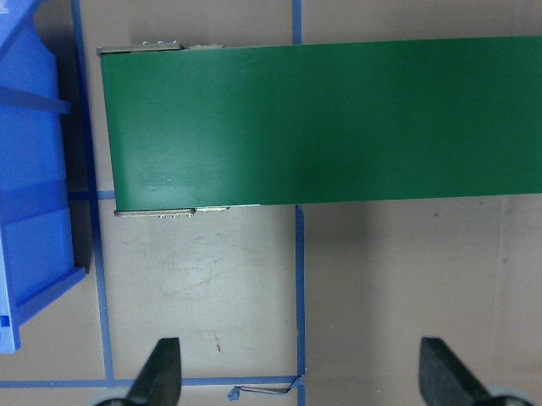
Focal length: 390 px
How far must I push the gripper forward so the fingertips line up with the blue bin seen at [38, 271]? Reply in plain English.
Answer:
Still 0.226 metres.
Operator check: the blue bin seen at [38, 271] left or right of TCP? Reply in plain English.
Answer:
Left, that's it.
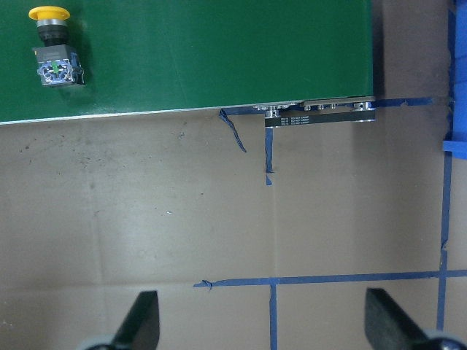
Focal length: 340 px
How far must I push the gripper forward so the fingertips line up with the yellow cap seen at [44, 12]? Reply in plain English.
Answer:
Still 0.219 metres.
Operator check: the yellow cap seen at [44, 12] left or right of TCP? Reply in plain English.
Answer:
Left, that's it.
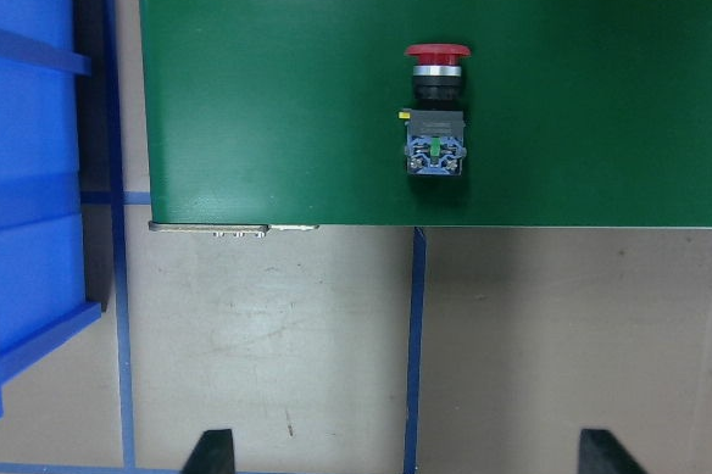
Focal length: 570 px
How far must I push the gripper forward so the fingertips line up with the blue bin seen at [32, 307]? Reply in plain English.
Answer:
Still 0.218 metres.
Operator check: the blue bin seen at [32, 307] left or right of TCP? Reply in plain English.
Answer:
Left, that's it.
